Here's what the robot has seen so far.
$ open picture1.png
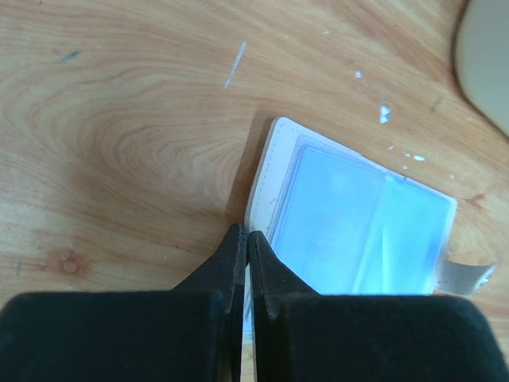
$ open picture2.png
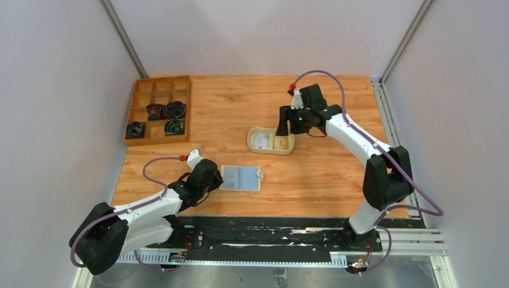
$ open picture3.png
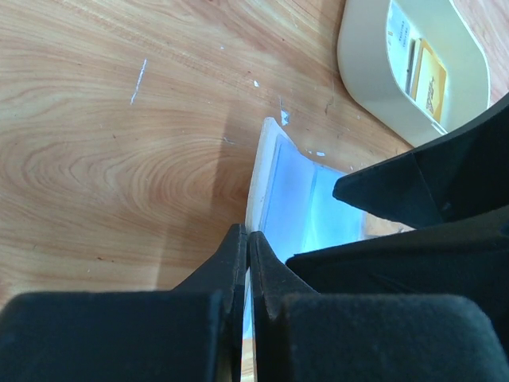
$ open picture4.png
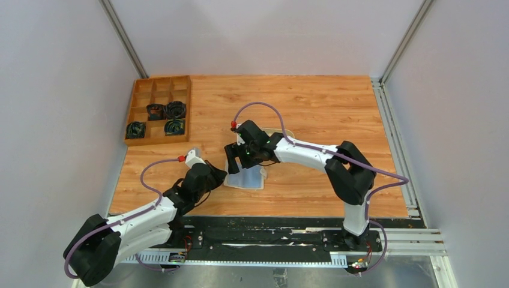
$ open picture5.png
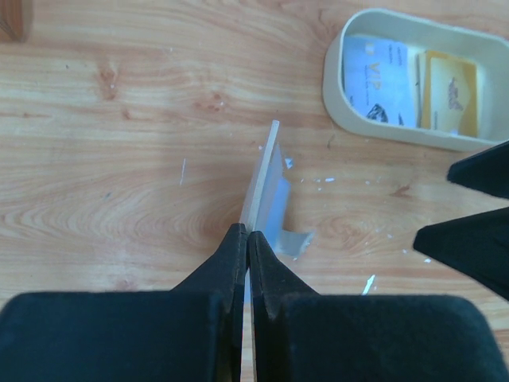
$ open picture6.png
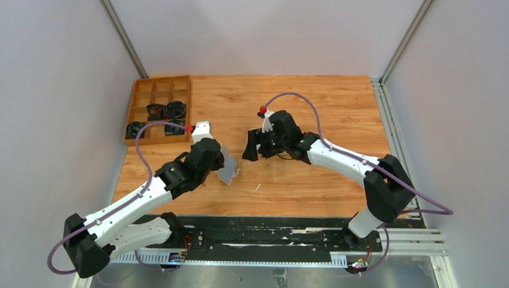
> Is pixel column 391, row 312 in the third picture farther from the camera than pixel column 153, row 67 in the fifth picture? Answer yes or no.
No
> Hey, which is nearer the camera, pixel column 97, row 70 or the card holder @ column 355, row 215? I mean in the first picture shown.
Pixel column 97, row 70
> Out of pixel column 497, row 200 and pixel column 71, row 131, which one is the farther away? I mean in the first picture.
Pixel column 497, row 200
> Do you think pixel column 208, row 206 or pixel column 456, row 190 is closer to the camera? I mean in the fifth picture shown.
Pixel column 208, row 206
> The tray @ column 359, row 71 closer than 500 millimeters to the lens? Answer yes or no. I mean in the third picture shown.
Yes
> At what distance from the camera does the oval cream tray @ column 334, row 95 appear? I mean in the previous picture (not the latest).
292 millimeters
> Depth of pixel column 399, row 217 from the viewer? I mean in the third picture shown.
191 millimeters
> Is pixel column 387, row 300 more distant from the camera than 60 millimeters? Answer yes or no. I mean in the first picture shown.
No
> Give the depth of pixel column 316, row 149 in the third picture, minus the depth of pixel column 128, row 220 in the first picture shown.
102 millimeters
